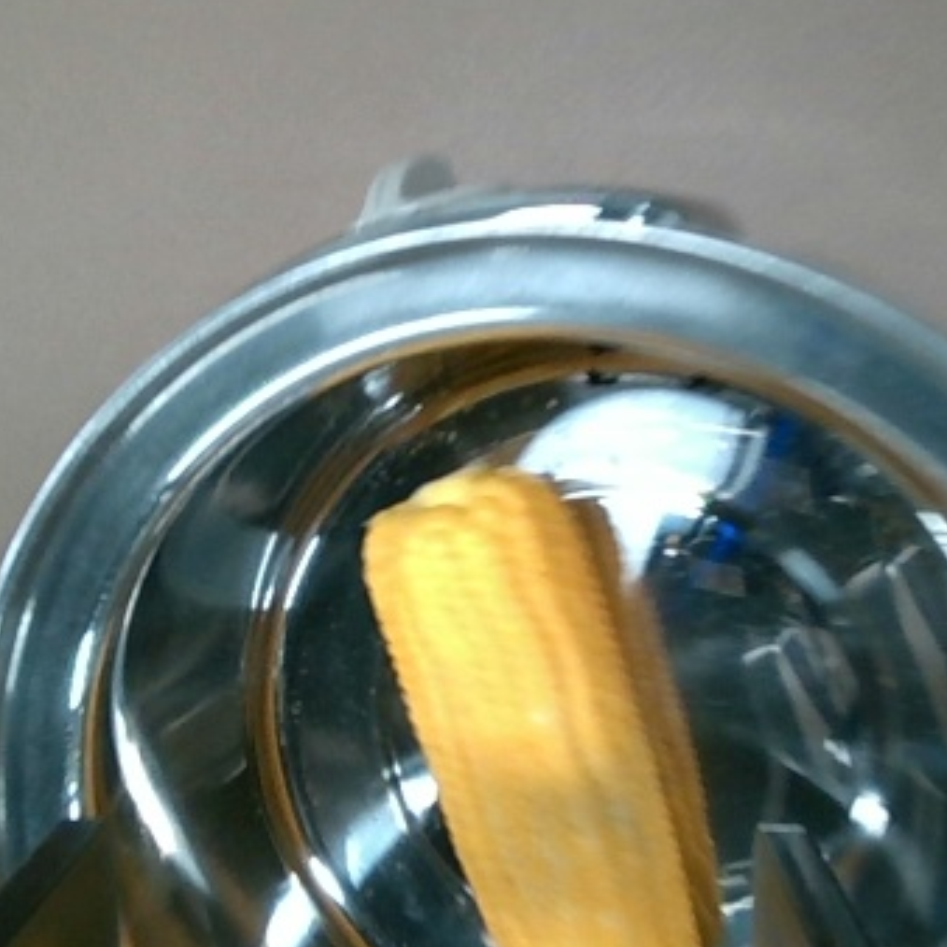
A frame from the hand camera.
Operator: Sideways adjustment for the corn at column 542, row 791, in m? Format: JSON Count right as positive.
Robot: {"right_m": 0.016}
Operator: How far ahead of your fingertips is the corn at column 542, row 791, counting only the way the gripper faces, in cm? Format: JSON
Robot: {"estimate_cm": 3.3}
